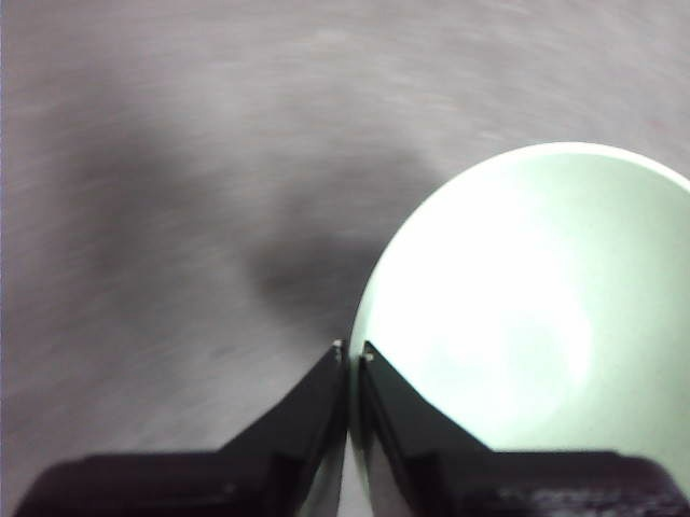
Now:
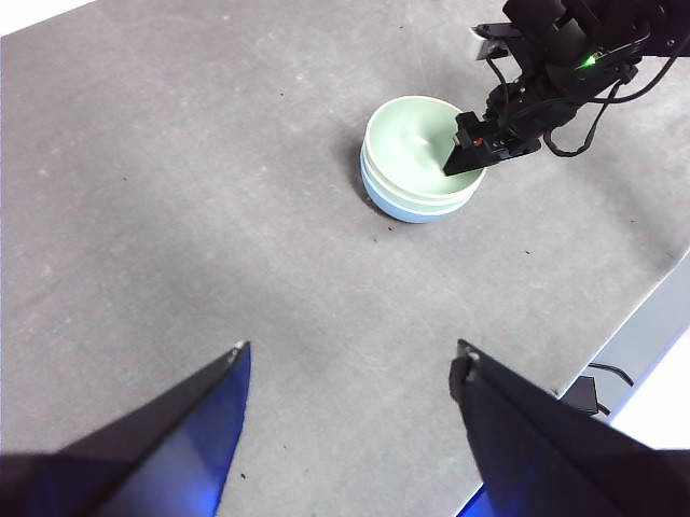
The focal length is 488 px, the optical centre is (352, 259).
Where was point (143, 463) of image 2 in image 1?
on the gripper
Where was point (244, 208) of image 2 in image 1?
[293, 96]
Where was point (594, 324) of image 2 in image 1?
out of view
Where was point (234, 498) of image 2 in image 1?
out of view
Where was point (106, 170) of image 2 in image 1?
out of view
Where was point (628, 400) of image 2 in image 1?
out of view
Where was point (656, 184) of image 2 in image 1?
out of view
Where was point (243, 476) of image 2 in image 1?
out of view
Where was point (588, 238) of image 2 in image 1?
out of view
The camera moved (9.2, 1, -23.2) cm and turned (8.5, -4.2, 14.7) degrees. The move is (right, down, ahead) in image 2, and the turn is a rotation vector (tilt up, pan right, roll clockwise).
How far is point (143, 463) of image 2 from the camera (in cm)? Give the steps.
In image 1: it moves with the camera, so can't triangulate
Depth ≈ 7.7 cm
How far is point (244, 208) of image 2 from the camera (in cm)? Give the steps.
In image 1: (293, 96)
Lens distortion: small
With the camera's turn undone = (293, 96) rotated by (-8.5, 4.2, -14.7) degrees = (301, 188)
Parallax in x = 301 - 244 = 57 px
Pixels from centre = 301 - 352 = -51 px
Depth = (focal length × move right - pixels from centre × move ahead) / parallax = (488 × 9.2 - (-51) × (-23.2)) / 57 = (4489.6 - 1183.2) / 57 = 3306.4 / 57 = 58.0 cm
